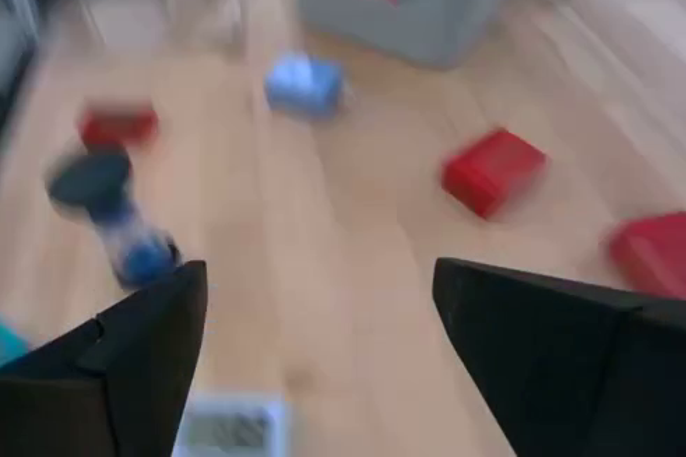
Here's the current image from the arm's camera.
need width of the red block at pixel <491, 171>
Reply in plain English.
6.1cm wide.

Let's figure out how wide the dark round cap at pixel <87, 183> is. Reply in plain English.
4.4cm

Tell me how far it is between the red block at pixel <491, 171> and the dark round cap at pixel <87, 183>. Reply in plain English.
Best guess: 25.5cm.

